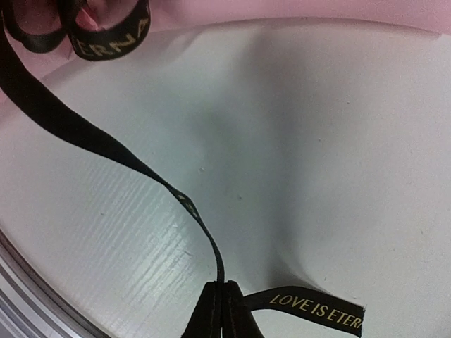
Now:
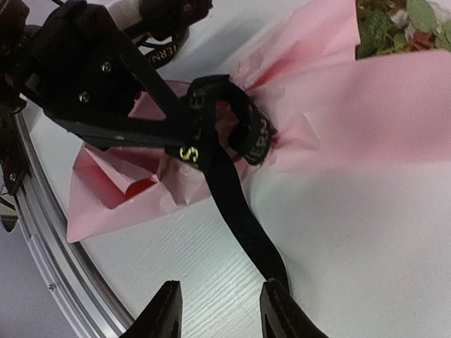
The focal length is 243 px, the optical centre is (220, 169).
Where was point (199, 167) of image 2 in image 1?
moved
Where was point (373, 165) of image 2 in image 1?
[348, 34]
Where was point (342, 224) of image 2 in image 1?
[320, 107]
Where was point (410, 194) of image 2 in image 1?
[398, 75]
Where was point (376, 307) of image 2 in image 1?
[379, 225]
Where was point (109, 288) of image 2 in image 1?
[17, 253]
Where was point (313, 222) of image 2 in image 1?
[277, 105]
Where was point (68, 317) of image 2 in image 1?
out of view
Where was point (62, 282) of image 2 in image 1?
out of view
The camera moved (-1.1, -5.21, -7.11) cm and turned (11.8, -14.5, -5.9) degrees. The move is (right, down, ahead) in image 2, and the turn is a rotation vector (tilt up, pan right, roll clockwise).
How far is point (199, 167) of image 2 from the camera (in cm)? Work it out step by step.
In image 1: it moved, so can't triangulate
Estimated depth ≈ 13.4 cm
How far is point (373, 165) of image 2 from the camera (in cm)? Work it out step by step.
In image 1: (348, 34)
Lens distortion: too large to triangulate
Estimated depth ≈ 19.5 cm
